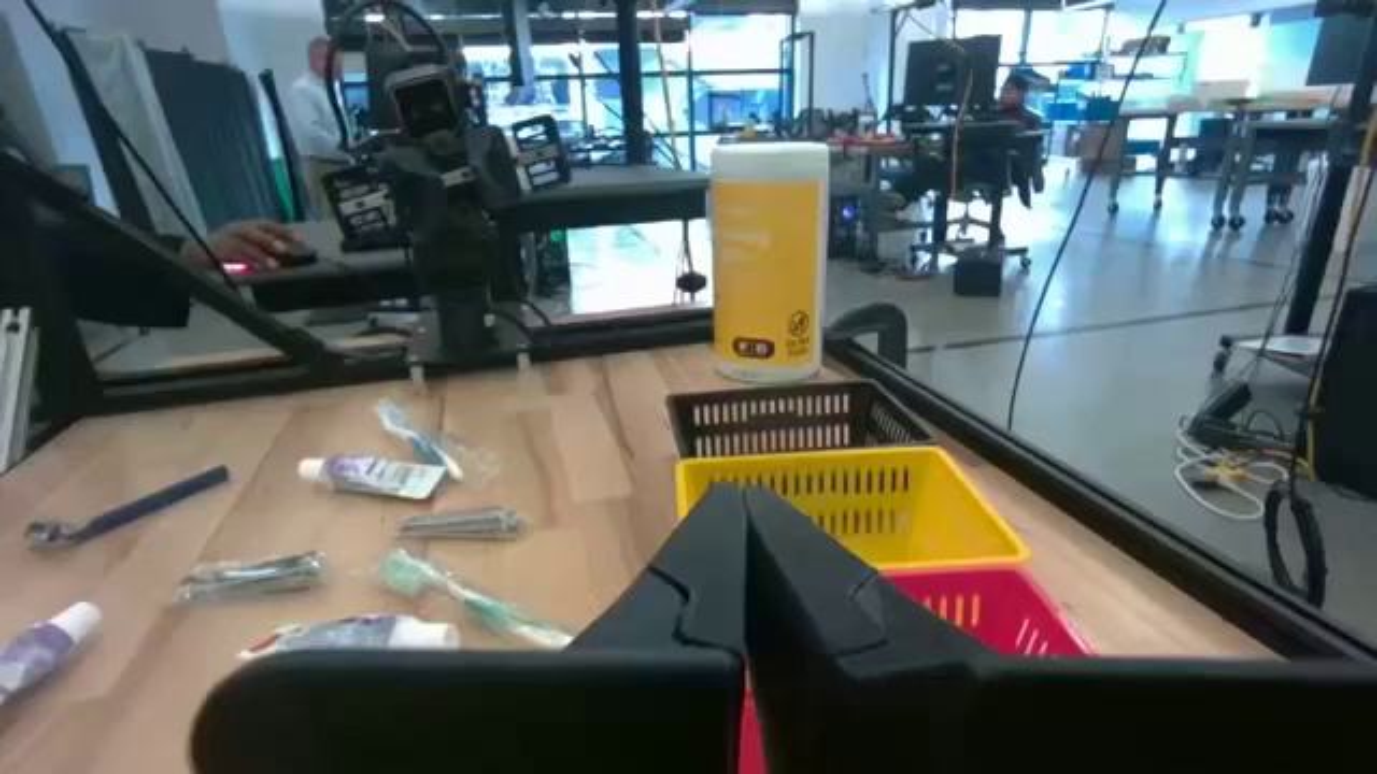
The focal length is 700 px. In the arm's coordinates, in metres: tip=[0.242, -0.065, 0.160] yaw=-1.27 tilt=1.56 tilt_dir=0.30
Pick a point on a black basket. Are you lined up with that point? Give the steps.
Black basket: pixel (840, 416)
Where the gripper would land if it went straight down: below the image
Error right in the image ≈ 0.099 m
Error up in the image ≈ 0.382 m
Image right, in the arm's axes = (cos(yaw), sin(yaw)) = (cos(-1.27), sin(-1.27)) = (0.296, -0.955)
Image up, in the arm's axes = (-sin(yaw), cos(yaw)) = (0.955, 0.296)
Move = error right × image right + error up × image up = 0.099 × (0.296, -0.955) + 0.382 × (0.955, 0.296) = (0.394, 0.019) m
Target = tip + move = (0.242, -0.065) + (0.394, 0.019) = (0.636, -0.046) m
Length of the move = √(0.394² + 0.019²) = 0.394 m
Lined up (within 0.02 m)? 0.394 ≥ 0.02, so no
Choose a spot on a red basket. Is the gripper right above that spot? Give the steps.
Red basket: pixel (992, 600)
Where the gripper would land if it went straight down: below the image
Error right in the image ≈ 0.115 m
Error up in the image ≈ 0.148 m
Image right, in the arm's axes = (cos(yaw), sin(yaw)) = (cos(-1.27), sin(-1.27)) = (0.296, -0.955)
Image up, in the arm's axes = (-sin(yaw), cos(yaw)) = (0.955, 0.296)
Move = error right × image right + error up × image up = 0.115 × (0.296, -0.955) + 0.148 × (0.955, 0.296) = (0.175, -0.066) m
Target = tip + move = (0.242, -0.065) + (0.175, -0.066) = (0.417, -0.131) m
Length of the move = √(0.175² + (-0.066)²) = 0.187 m
Lined up (within 0.02 m)? 0.187 ≥ 0.02, so no
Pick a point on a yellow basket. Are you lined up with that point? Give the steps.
Yellow basket: pixel (891, 497)
Where the gripper would land if it went straight down: below the image
Error right in the image ≈ 0.104 m
Error up in the image ≈ 0.261 m
Image right, in the arm's axes = (cos(yaw), sin(yaw)) = (cos(-1.27), sin(-1.27)) = (0.296, -0.955)
Image up, in the arm's axes = (-sin(yaw), cos(yaw)) = (0.955, 0.296)
Move = error right × image right + error up × image up = 0.104 × (0.296, -0.955) + 0.261 × (0.955, 0.296) = (0.280, -0.022) m
Target = tip + move = (0.242, -0.065) + (0.280, -0.022) = (0.522, -0.087) m
Length of the move = √(0.280² + (-0.022)²) = 0.281 m
Lined up (within 0.02 m)? 0.281 ≥ 0.02, so no
